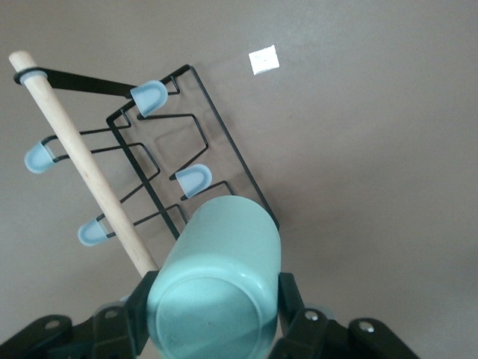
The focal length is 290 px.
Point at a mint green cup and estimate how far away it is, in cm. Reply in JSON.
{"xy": [213, 295], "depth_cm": 11.3}
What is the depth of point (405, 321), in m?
0.365
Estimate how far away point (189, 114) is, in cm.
35.3
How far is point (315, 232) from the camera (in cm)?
36.0
